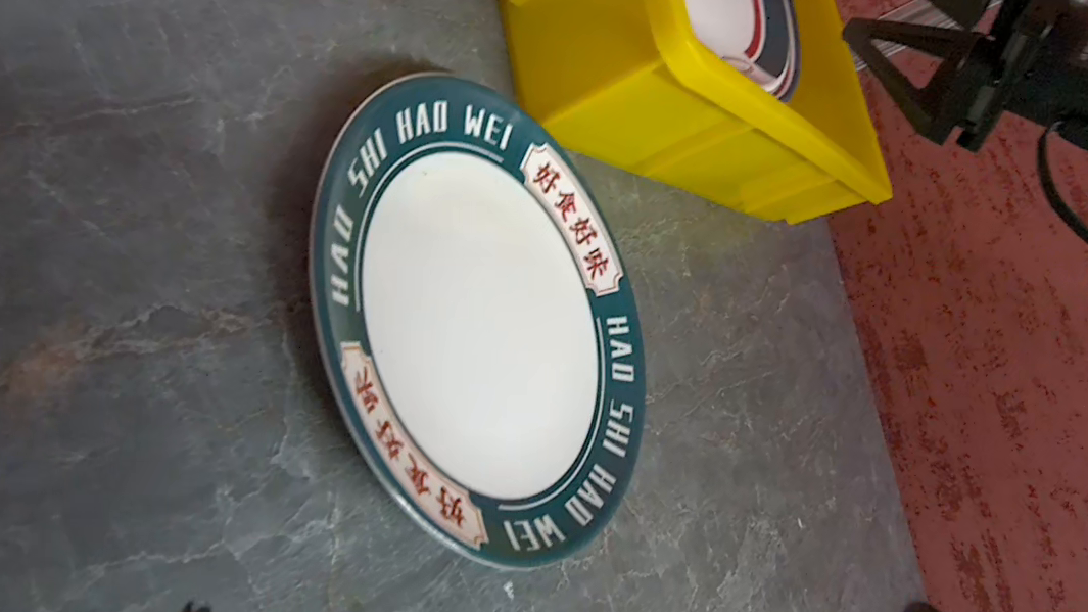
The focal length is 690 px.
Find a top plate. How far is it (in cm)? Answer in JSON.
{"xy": [475, 301], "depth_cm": 27.9}
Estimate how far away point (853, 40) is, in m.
0.430
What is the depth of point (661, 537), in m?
0.338
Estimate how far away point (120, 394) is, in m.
0.175
